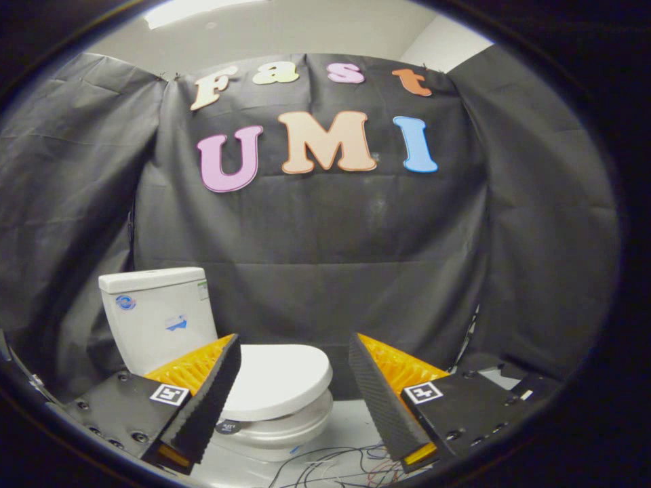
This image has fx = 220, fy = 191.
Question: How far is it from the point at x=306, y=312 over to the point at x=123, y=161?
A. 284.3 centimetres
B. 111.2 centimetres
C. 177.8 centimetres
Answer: B.

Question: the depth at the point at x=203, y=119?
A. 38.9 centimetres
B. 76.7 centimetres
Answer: B.

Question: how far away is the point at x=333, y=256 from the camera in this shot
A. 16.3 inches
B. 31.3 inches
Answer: B.

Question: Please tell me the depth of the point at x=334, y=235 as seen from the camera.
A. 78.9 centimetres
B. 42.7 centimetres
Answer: A.

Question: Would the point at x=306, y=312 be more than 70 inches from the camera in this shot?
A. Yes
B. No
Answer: B.

